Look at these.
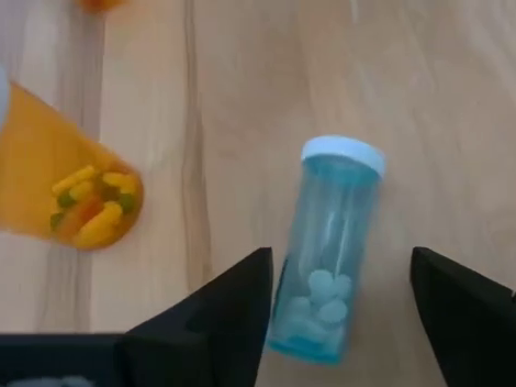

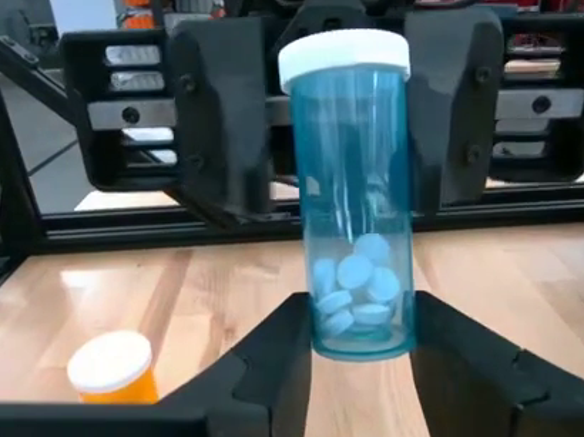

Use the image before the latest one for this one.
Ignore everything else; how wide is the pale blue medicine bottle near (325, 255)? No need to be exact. approx. 2 centimetres
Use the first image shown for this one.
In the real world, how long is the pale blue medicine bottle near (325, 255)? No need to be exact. approx. 6 centimetres
